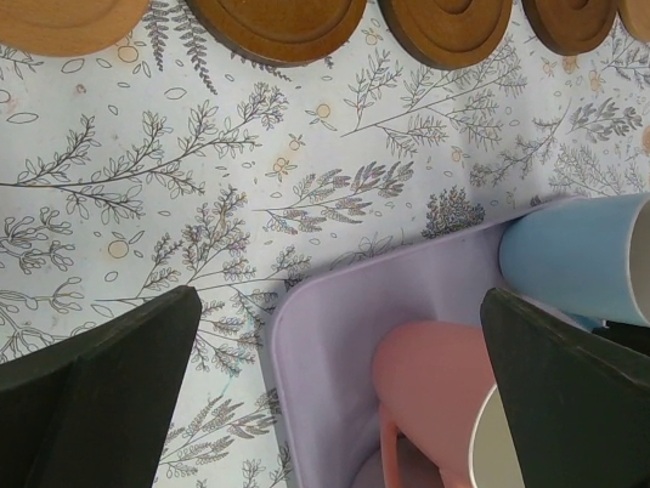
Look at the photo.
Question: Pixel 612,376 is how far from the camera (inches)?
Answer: 3.0

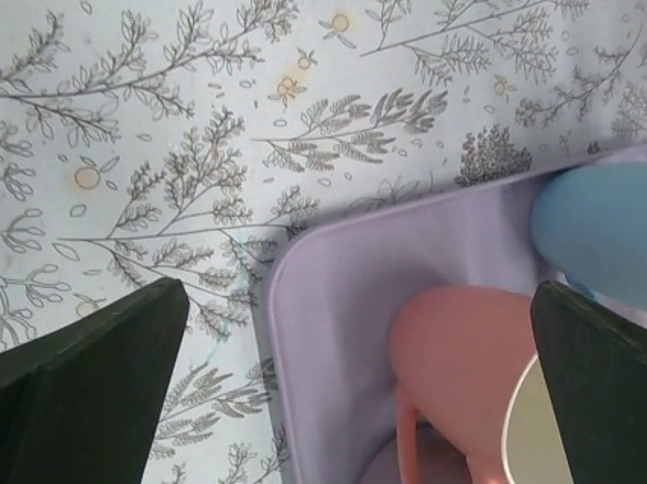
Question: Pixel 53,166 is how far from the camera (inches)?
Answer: 9.3

